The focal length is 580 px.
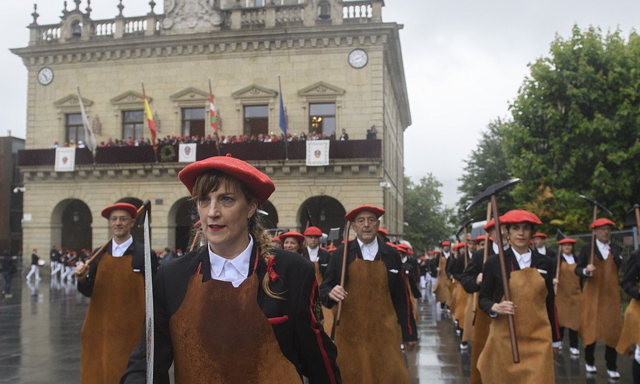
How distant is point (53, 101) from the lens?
104ft

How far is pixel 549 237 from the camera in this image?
24.0 meters

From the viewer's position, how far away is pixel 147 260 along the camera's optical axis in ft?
7.26

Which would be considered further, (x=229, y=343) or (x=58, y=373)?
(x=58, y=373)

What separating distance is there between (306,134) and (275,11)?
6544 millimetres

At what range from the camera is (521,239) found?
537cm

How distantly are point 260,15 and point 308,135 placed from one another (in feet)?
22.9

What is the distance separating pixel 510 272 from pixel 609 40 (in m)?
21.3

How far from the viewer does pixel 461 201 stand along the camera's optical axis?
47711 millimetres

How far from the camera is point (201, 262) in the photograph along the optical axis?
2657mm

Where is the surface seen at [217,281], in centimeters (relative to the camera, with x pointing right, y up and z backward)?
(-45, -39, -255)

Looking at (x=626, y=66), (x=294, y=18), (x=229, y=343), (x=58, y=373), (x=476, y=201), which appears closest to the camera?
(x=229, y=343)

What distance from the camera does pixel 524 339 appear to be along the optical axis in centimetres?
508

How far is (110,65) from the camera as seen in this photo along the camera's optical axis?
31128mm

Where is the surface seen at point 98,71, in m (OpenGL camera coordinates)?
(-11.75, 6.42, -31.30)

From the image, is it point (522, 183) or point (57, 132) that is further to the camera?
point (57, 132)

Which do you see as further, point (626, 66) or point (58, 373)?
point (626, 66)

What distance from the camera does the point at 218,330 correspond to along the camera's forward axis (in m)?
2.48

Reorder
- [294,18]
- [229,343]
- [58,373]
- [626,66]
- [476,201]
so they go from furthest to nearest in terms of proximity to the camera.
1. [294,18]
2. [626,66]
3. [58,373]
4. [476,201]
5. [229,343]

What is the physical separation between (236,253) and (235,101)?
27.6 meters

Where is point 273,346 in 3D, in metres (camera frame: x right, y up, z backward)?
(-0.20, -0.66, -2.49)

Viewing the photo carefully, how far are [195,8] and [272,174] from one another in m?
9.68

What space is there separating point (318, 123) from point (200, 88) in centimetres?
641
